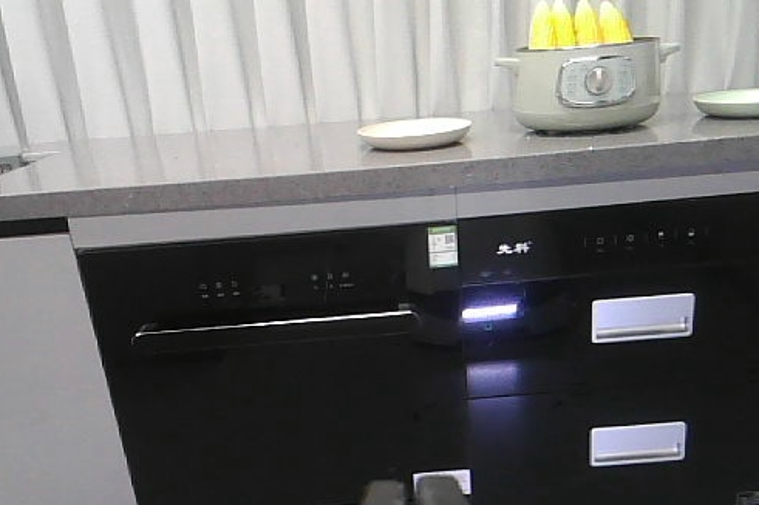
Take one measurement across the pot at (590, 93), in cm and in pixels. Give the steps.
Physical size ≈ 12.4 cm
Opposite edges: (586, 47), (594, 130)
Apparent size = √((594 − 586)² + (130 − 47)²) = 83 px
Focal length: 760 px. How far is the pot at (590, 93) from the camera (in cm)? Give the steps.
Depth = focal length × physical size / apparent size = 760 × 12.4 / 83 = 113.5 cm
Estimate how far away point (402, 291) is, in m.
1.203
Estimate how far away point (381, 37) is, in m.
1.633
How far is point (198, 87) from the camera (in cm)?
169.7
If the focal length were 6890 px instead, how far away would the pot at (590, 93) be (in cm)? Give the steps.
Depth = focal length × physical size / apparent size = 6890 × 12.4 / 83 = 1029.3 cm
